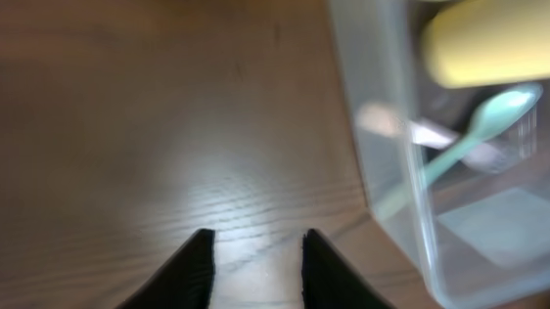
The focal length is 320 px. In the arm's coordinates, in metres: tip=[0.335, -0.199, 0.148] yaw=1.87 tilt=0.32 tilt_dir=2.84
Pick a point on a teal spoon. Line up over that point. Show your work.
Teal spoon: pixel (499, 112)
Spot straight below the gripper: (214, 139)
Gap right in the picture ≈ 0.259 m
Gap up in the picture ≈ 0.018 m
Picture right, in the arm's axes = (cos(yaw), sin(yaw)) = (cos(1.87), sin(1.87)) = (-0.295, 0.956)
Picture up, in the arm's axes = (-sin(yaw), cos(yaw)) = (-0.956, -0.295)
Move = gap right * picture right + gap up * picture up = 0.259 * (-0.295, 0.956) + 0.018 * (-0.956, -0.295) = (-0.094, 0.242) m
New position = tip + move = (0.335, -0.199) + (-0.094, 0.242) = (0.241, 0.043) m
Length of the move = sqrt((-0.094)^2 + 0.242^2) = 0.260 m
Lined up before the move (within 0.02 m)? 0.260 >= 0.02, so no
